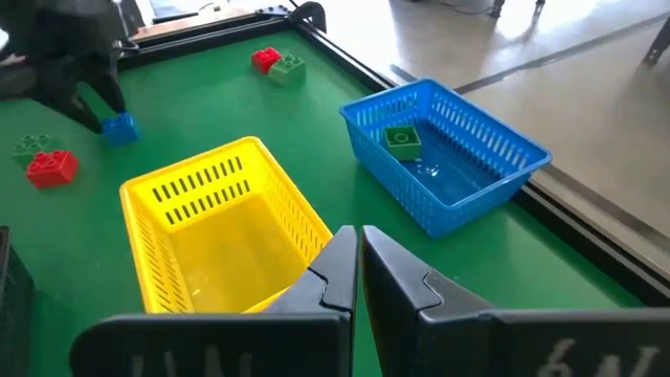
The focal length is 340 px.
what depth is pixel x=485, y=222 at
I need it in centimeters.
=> 29 centimeters
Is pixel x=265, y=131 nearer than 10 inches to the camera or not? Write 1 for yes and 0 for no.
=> 0
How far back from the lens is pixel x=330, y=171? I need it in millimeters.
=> 343 millimeters
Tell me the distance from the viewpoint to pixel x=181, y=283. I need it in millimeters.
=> 254 millimeters
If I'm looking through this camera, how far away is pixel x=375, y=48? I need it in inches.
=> 95 inches
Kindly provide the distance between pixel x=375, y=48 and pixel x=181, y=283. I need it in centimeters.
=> 244 centimeters
